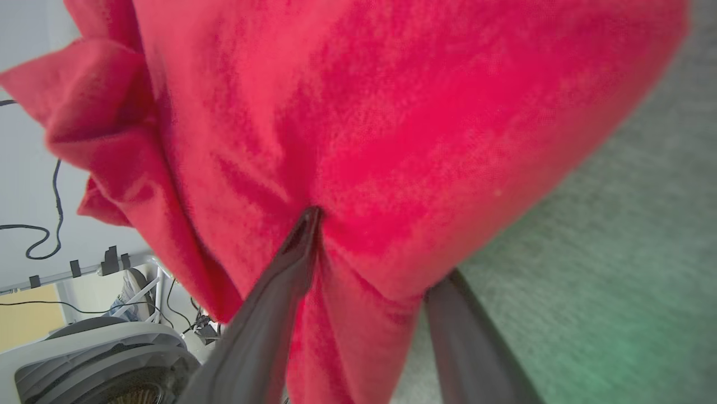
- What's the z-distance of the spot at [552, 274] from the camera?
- 0.063 m
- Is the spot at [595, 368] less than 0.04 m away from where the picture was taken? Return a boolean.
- false
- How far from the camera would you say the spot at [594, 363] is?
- 0.062 m
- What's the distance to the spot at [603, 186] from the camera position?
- 0.054 m
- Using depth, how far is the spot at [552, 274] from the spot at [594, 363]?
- 0.024 m
